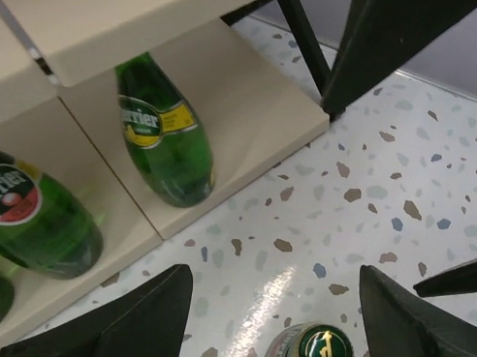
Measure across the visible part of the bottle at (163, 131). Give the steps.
Physical size ≈ 6.0 cm
Edges: (128, 149), (196, 115)
Size in pixels = sqrt((196 - 128)^2 + (149 - 115)^2) = 76 px
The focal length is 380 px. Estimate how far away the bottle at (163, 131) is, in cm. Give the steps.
Distance = focal length * physical size / size in pixels = 380 * 6.0 / 76 = 30.0 cm
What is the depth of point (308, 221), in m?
0.408
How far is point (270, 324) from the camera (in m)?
0.358
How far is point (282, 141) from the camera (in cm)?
42.1
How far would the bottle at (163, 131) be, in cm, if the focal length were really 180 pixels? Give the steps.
Distance = focal length * physical size / size in pixels = 180 * 6.0 / 76 = 14.2 cm
